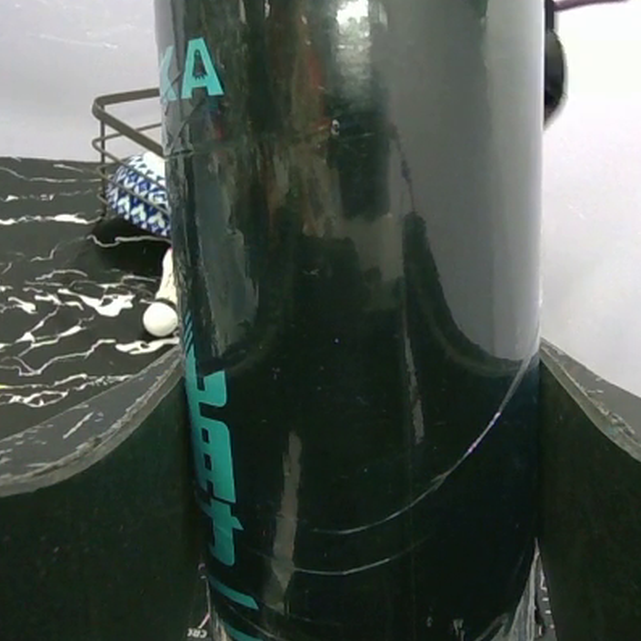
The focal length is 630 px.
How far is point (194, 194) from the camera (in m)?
0.100
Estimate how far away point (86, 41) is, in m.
0.650
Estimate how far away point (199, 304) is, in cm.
10.3
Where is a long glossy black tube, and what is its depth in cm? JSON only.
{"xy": [349, 16], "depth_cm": 8.9}
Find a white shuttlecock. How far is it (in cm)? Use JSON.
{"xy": [163, 315], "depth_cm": 50.1}
